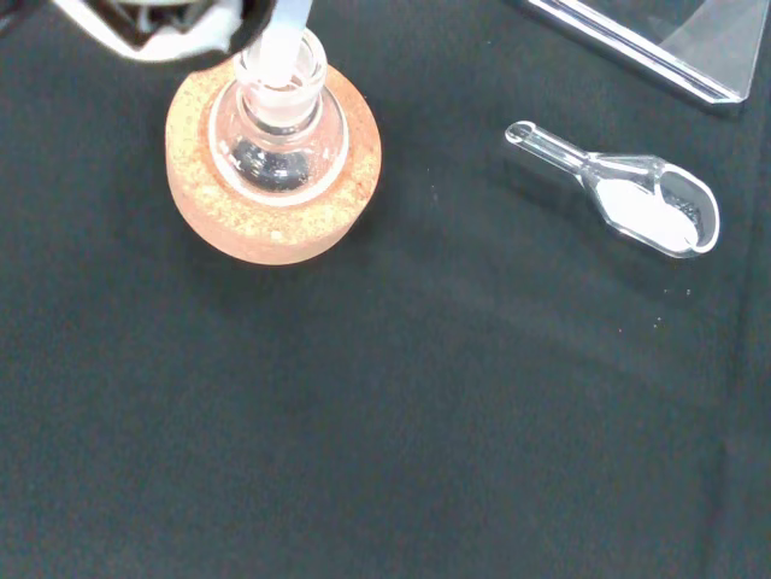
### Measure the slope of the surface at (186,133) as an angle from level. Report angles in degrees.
Approximately 20°.

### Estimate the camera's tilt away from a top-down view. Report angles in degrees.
Approximately 22°.

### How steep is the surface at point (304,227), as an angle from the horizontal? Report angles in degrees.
Approximately 7°.

